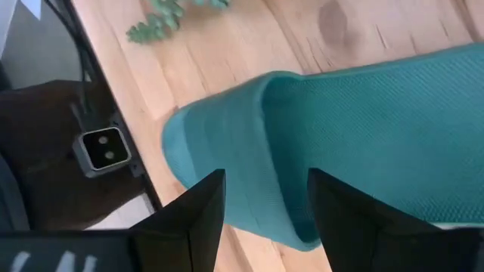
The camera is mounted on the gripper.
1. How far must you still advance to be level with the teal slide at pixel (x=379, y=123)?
4.3 cm forward.
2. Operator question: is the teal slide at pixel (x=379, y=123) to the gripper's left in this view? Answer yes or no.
No
